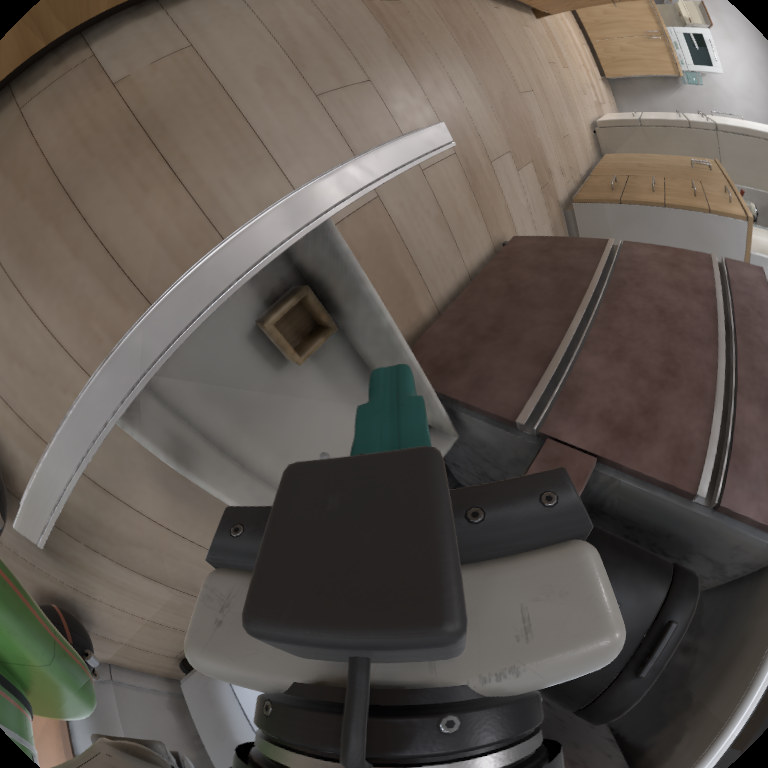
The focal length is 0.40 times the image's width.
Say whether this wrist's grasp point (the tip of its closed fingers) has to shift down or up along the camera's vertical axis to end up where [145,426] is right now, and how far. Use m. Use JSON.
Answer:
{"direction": "down", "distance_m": 0.040}

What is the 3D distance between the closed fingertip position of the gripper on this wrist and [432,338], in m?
0.495

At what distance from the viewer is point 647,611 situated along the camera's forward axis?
180 mm

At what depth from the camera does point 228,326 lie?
391 mm

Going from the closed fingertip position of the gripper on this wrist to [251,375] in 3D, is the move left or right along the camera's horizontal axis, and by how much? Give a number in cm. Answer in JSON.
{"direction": "left", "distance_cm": 20.2}

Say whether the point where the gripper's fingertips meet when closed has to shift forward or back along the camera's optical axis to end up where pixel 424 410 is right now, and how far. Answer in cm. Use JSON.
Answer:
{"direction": "back", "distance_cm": 4.3}

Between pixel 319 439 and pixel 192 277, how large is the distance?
0.459 meters

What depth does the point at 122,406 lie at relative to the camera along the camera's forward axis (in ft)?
0.309

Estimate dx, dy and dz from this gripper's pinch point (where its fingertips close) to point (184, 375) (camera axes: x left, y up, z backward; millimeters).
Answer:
(280, 14, -209)

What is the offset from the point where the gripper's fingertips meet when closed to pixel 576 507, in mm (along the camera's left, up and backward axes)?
(-37, -25, 102)

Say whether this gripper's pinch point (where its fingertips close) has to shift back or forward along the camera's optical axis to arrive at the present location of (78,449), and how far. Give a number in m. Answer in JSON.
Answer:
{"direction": "back", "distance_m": 0.075}

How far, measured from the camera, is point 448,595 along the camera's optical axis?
32mm

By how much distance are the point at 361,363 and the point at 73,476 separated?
1.585 feet

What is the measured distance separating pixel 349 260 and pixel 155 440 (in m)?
0.277

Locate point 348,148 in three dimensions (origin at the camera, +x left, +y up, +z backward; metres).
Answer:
(0.068, 0.450, -0.473)

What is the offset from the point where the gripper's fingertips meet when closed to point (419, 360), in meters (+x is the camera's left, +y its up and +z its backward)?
(-0.064, 0.049, -0.448)

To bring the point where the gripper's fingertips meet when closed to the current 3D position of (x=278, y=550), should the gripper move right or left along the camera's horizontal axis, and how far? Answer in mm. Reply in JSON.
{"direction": "left", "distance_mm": 22}

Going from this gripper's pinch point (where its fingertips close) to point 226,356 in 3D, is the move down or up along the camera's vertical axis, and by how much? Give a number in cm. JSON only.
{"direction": "up", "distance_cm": 4.1}

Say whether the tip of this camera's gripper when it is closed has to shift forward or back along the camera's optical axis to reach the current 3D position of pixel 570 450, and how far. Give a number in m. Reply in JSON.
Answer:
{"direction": "forward", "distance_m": 0.180}

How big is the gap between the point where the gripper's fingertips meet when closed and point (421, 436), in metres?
0.058
